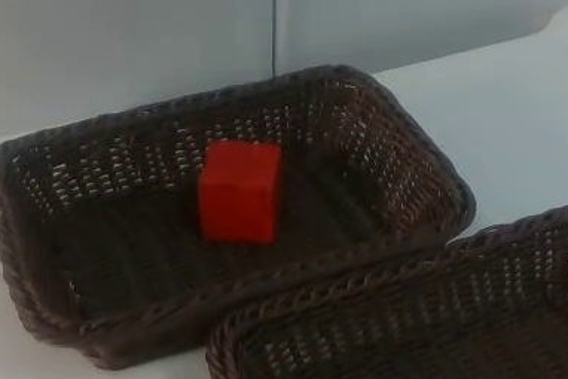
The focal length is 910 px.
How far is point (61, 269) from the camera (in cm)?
59.8
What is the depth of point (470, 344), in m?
0.566
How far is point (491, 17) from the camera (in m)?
0.835
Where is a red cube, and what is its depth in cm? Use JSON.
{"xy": [241, 177], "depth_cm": 58.4}
